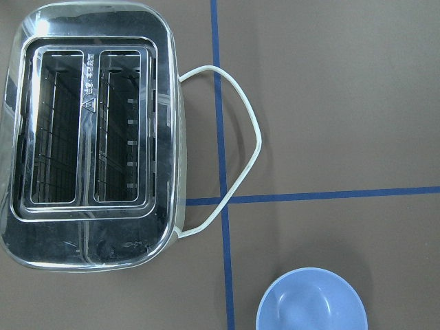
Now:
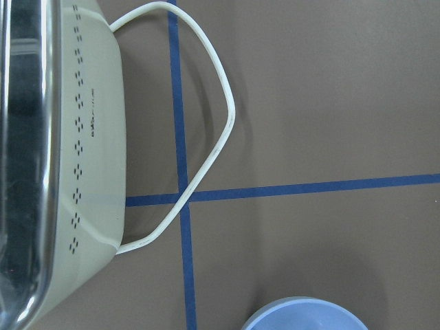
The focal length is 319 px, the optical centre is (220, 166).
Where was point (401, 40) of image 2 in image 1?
[380, 92]
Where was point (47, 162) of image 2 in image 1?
[175, 164]
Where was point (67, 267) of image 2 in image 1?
[176, 224]
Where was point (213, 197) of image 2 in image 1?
[245, 200]
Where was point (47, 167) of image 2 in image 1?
[175, 166]
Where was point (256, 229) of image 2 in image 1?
[275, 224]
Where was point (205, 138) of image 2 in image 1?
[239, 159]
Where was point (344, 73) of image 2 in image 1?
[338, 115]
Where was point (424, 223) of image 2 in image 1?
[399, 223]
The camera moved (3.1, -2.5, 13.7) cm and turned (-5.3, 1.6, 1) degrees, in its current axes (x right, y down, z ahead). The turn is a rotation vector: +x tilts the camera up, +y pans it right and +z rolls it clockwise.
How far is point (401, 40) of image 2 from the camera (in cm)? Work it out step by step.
In image 1: (380, 92)
Lens distortion: small
Without the rotation = (380, 92) rotated by (5.3, -1.6, -1) degrees = (371, 59)
Shift in x = 371 - 401 = -30 px
Pixels from centre = 371 - 220 = 151 px
Depth = (focal length * move right - pixels from centre * move ahead) / shift = (319 * 3.1 - 151 * 13.7) / (-30) = (988.9 - 2068.7) / (-30) = -1079.8 / (-30) = 36.0 cm
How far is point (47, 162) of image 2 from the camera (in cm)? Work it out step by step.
In image 1: (175, 164)
Lens distortion: small
Without the rotation = (175, 164) rotated by (5.3, -1.6, -1) degrees = (165, 135)
Shift in x = 165 - 47 = 118 px
Pixels from centre = 165 - 220 = -55 px
Depth = (focal length * move right - pixels from centre * move ahead) / shift = (319 * 3.1 - (-55) * 13.7) / 118 = (988.9 - (-753.5)) / 118 = 1742.4 / 118 = 14.8 cm
